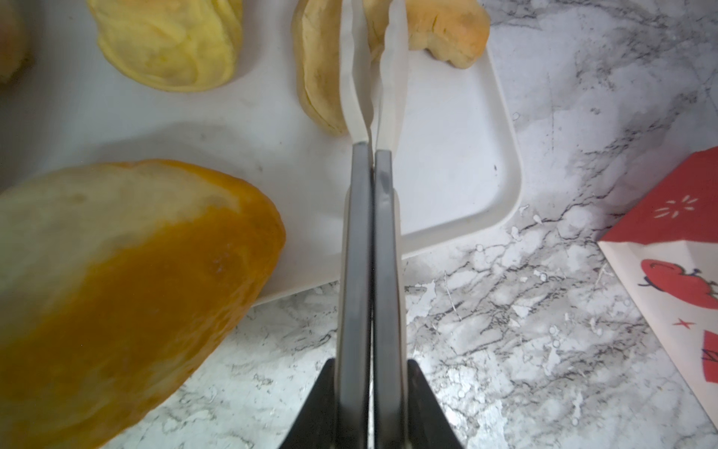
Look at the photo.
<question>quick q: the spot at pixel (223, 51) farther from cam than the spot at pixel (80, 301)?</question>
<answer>yes</answer>
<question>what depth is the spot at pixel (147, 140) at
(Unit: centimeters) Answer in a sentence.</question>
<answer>Seen from the camera, the spot at pixel (147, 140) lies at a depth of 13.7 cm.</answer>
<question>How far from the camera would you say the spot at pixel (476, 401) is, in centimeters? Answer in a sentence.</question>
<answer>The spot at pixel (476, 401) is at a depth of 15.3 cm.</answer>
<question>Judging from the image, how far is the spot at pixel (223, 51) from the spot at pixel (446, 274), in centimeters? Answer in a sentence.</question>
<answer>Going straight from the spot at pixel (223, 51) to the spot at pixel (446, 274) covers 16.1 cm.</answer>
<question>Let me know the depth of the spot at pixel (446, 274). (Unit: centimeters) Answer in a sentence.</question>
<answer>Judging by eye, the spot at pixel (446, 274) is 15.6 cm from the camera.</answer>
